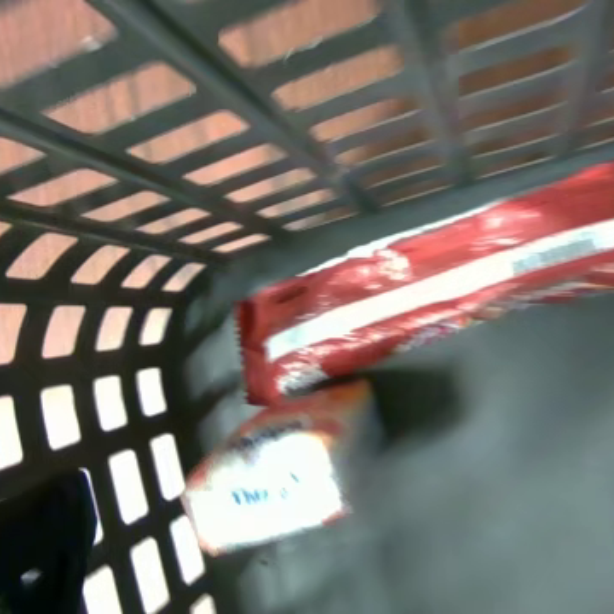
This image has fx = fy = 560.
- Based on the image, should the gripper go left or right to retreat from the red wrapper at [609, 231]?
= left
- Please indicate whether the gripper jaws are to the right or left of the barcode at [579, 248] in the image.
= left
